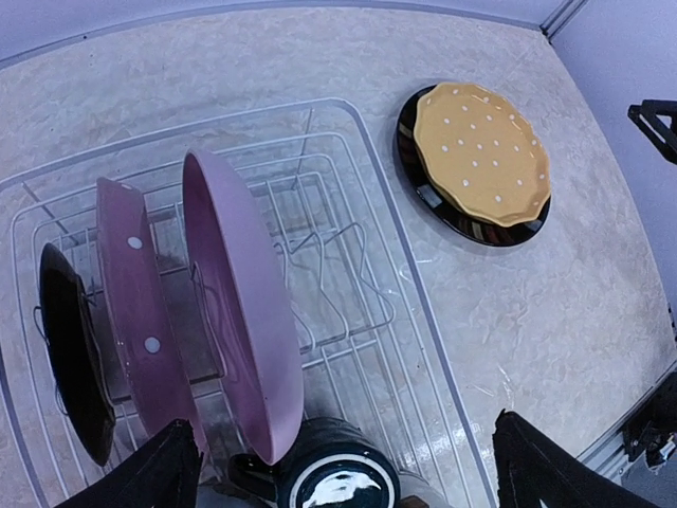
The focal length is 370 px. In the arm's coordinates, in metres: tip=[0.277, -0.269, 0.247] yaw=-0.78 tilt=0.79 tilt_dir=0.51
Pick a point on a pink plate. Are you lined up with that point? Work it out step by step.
Pink plate: pixel (248, 316)
Going straight down, the gripper lands at: (302, 410)
Error right in the image ≈ -0.025 m
Error up in the image ≈ 0.040 m
Image right, in the arm's axes = (cos(yaw), sin(yaw)) = (cos(-0.78), sin(-0.78)) = (0.711, -0.703)
Image up, in the arm's axes = (-sin(yaw), cos(yaw)) = (0.703, 0.711)
Move = error right × image right + error up × image up = -0.025 × (0.711, -0.703) + 0.040 × (0.703, 0.711) = (0.010, 0.046) m
Goal = tip + move = (0.277, -0.269) + (0.010, 0.046) = (0.287, -0.223) m
Distance to move = √(0.010² + 0.046²) = 0.047 m
Lined up (within 0.02 m)? 0.047 ≥ 0.02, so no
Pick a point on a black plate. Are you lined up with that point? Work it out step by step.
Black plate: pixel (67, 320)
Going straight down, the gripper lands at: (302, 410)
Error right in the image ≈ -0.131 m
Error up in the image ≈ 0.038 m
Image right, in the arm's axes = (cos(yaw), sin(yaw)) = (cos(-0.78), sin(-0.78)) = (0.711, -0.703)
Image up, in the arm's axes = (-sin(yaw), cos(yaw)) = (0.703, 0.711)
Move = error right × image right + error up × image up = -0.131 × (0.711, -0.703) + 0.038 × (0.703, 0.711) = (-0.066, 0.119) m
Goal = tip + move = (0.277, -0.269) + (-0.066, 0.119) = (0.211, -0.150) m
Distance to move = √((-0.066)² + 0.119²) = 0.136 m
Lined up (within 0.02 m)? 0.136 ≥ 0.02, so no
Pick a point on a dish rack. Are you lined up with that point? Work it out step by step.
Dish rack: pixel (377, 370)
Going straight down, the gripper lands at: (302, 410)
Error right in the image ≈ 0.098 m
Error up in the image ≈ 0.016 m
Image right, in the arm's axes = (cos(yaw), sin(yaw)) = (cos(-0.78), sin(-0.78)) = (0.711, -0.703)
Image up, in the arm's axes = (-sin(yaw), cos(yaw)) = (0.703, 0.711)
Move = error right × image right + error up × image up = 0.098 × (0.711, -0.703) + 0.016 × (0.703, 0.711) = (0.081, -0.058) m
Goal = tip + move = (0.277, -0.269) + (0.081, -0.058) = (0.358, -0.327) m
Distance to move = √(0.081² + (-0.058)²) = 0.100 m
Lined up (within 0.02 m)? 0.100 ≥ 0.02, so no
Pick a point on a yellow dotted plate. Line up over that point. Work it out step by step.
Yellow dotted plate: pixel (482, 156)
Going straight down, the gripper lands at: (302, 410)
Error right in the image ≈ 0.234 m
Error up in the image ≈ 0.251 m
Image right, in the arm's axes = (cos(yaw), sin(yaw)) = (cos(-0.78), sin(-0.78)) = (0.711, -0.703)
Image up, in the arm's axes = (-sin(yaw), cos(yaw)) = (0.703, 0.711)
Move = error right × image right + error up × image up = 0.234 × (0.711, -0.703) + 0.251 × (0.703, 0.711) = (0.343, 0.014) m
Goal = tip + move = (0.277, -0.269) + (0.343, 0.014) = (0.620, -0.255) m
Distance to move = √(0.343² + 0.014²) = 0.343 m
Lined up before the move (within 0.02 m)? 0.343 ≥ 0.02, so no
